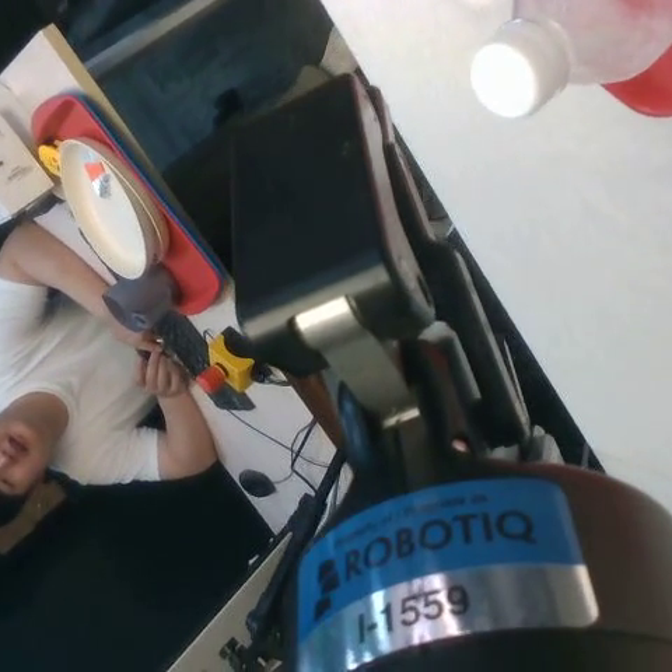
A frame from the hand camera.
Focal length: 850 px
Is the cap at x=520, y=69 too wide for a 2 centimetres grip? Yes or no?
yes

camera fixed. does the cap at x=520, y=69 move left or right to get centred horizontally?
left

